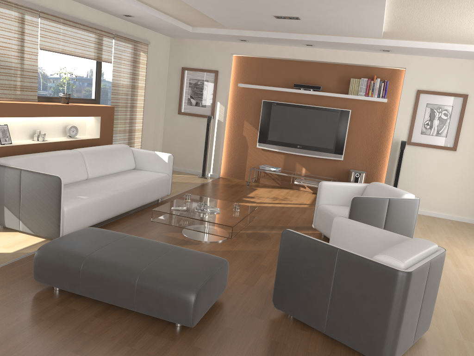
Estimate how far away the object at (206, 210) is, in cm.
449.3
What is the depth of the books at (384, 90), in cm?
687.0
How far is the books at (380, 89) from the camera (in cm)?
689.7
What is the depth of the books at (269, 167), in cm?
751.6
